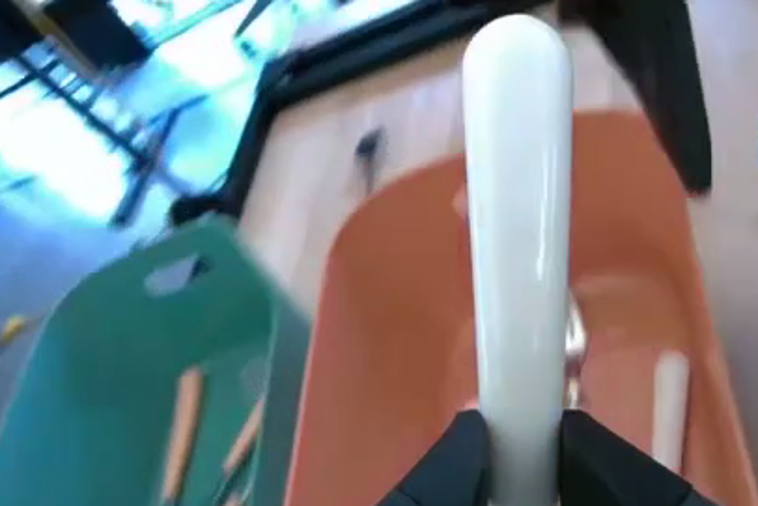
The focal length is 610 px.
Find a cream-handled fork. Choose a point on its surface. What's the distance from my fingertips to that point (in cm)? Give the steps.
Where the fingertips would meet: at (518, 436), depth ≈ 11.0 cm
Cream-handled fork: at (518, 234), depth ≈ 8.9 cm
Ahead = object depth − fingertip depth = 8.9 − 11.0 = -2.1 cm
Right of the fingertips ≈ -0.2 cm
Down from the fingertips ≈ -3.3 cm
Straight-line distance = √(ahead² + right² + down²) = √((-2.1)² + (-0.2)² + (-3.3)²) = 3.9 cm
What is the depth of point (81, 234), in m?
2.664
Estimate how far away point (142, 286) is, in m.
0.450
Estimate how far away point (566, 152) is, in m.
0.088
